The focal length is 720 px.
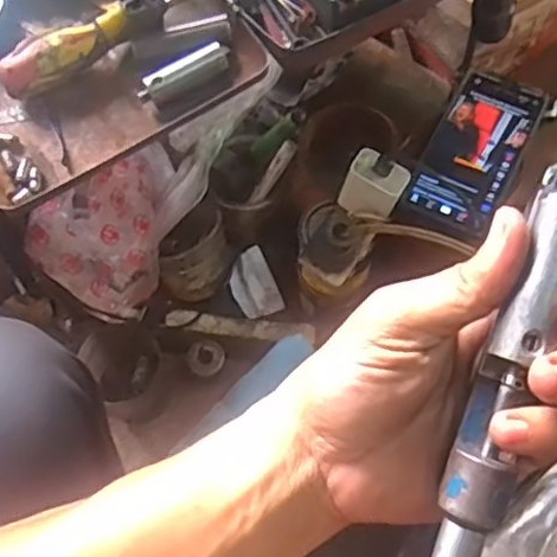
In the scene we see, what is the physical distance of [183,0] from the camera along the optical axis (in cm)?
49.4

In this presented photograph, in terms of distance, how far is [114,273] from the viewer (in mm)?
683

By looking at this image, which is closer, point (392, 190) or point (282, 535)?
point (282, 535)

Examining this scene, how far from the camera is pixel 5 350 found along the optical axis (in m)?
0.35

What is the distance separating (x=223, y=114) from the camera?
74.2cm

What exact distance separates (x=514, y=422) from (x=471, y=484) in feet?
0.08

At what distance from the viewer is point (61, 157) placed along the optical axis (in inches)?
18.43

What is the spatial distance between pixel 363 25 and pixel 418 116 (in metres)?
0.33

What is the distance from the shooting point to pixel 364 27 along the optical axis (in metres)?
0.48

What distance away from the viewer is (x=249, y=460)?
0.921ft

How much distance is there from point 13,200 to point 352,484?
29.4cm

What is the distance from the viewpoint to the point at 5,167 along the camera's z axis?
0.46m

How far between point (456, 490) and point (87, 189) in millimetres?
544

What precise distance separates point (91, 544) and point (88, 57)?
1.069 feet

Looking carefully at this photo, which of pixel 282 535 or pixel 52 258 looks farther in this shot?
pixel 52 258

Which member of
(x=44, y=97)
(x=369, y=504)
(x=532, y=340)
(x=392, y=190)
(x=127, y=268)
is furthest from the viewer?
(x=127, y=268)

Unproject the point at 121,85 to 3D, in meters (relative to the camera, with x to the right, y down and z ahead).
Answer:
(-0.109, -0.134, 0.490)

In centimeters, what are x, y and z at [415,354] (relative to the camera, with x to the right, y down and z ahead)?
(4.8, 2.6, 25.1)

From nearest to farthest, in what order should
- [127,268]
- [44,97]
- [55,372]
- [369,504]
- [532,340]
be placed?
1. [532,340]
2. [369,504]
3. [55,372]
4. [44,97]
5. [127,268]

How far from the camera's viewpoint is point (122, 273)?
0.69 meters

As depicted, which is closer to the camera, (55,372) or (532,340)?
(532,340)

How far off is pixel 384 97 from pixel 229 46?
1.123 ft

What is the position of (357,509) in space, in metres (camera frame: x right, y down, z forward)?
(0.029, 0.085, 0.270)
